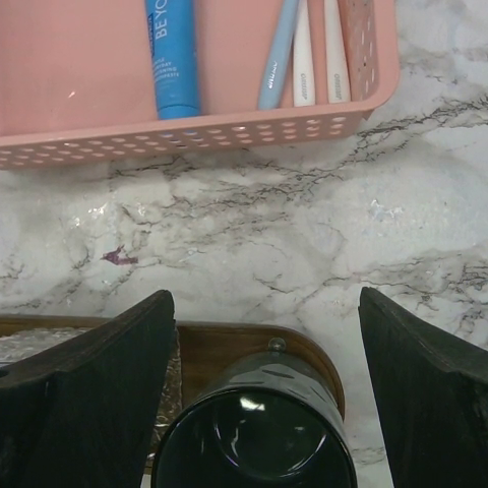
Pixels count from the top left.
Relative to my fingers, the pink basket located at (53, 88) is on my left.
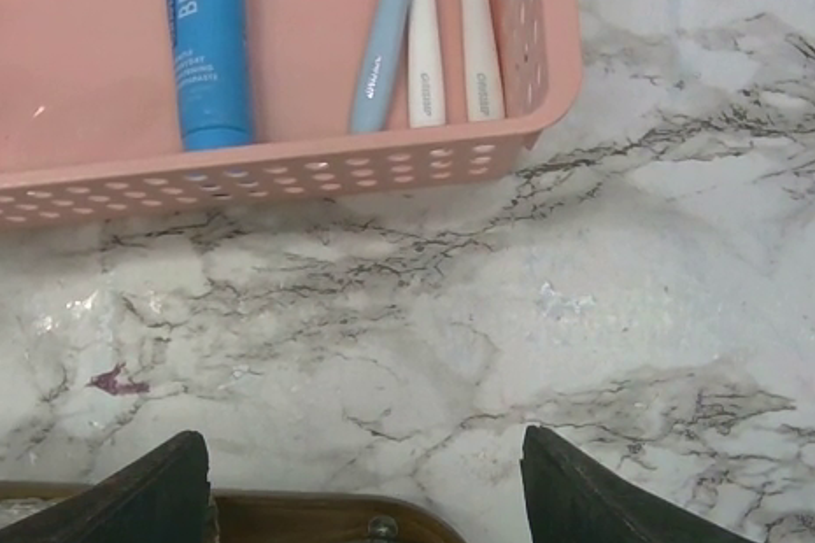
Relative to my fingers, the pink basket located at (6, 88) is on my left.
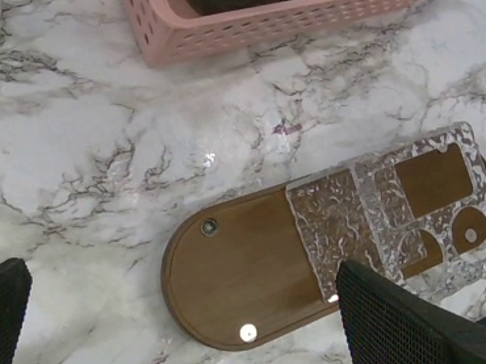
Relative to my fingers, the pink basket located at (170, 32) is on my left.
